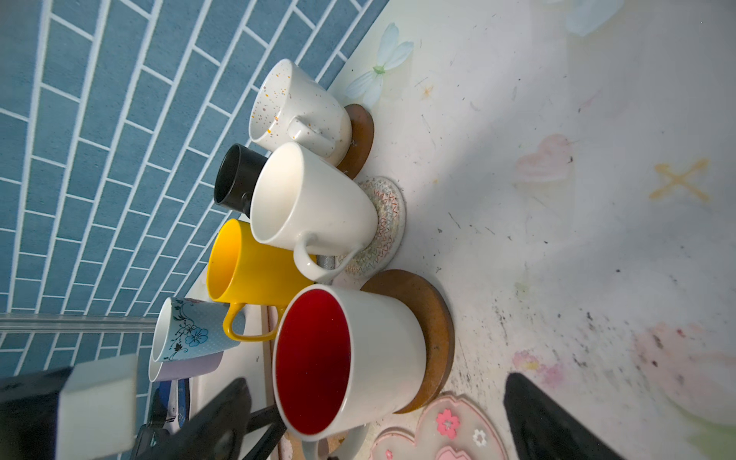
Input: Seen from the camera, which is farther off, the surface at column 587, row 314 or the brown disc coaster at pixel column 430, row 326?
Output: brown disc coaster at pixel column 430, row 326
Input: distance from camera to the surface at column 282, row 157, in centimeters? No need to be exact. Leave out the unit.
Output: 23
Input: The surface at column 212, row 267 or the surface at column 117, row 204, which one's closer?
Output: surface at column 212, row 267
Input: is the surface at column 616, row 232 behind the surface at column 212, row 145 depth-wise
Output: Nope.
